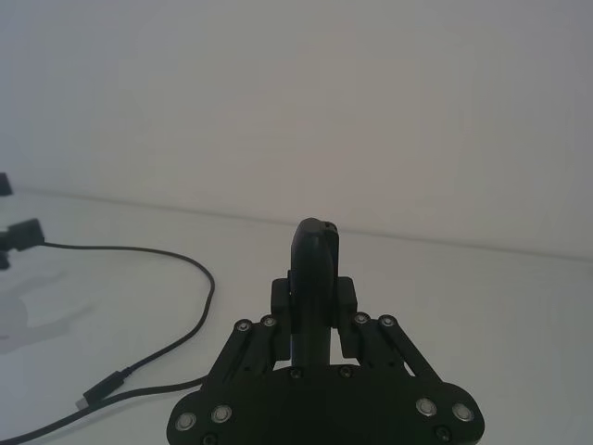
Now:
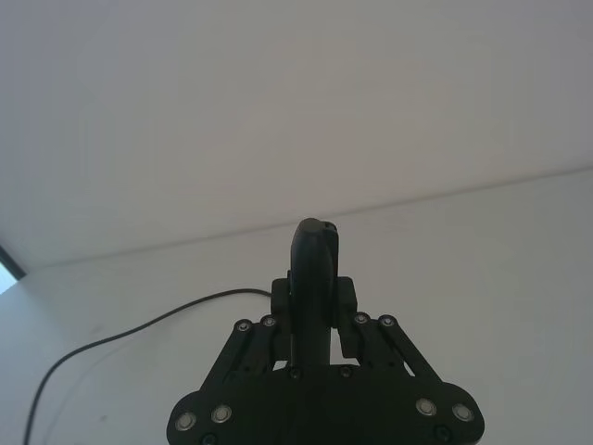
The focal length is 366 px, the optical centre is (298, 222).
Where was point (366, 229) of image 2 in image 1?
hidden
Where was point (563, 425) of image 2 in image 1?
hidden
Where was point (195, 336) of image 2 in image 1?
[124, 283]
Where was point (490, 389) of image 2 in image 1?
hidden
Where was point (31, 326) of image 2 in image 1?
out of view
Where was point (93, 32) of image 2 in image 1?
out of view
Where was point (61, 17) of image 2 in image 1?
out of view
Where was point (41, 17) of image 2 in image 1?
out of view
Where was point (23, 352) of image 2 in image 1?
out of view
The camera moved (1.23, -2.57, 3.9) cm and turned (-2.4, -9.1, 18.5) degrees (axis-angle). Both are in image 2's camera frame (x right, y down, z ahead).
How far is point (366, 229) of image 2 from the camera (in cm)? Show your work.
Same point in image 1: hidden, so can't triangulate
Depth ≈ 49.3 cm
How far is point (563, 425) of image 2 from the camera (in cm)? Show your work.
Same point in image 1: hidden, so can't triangulate
Depth ≈ 22.8 cm
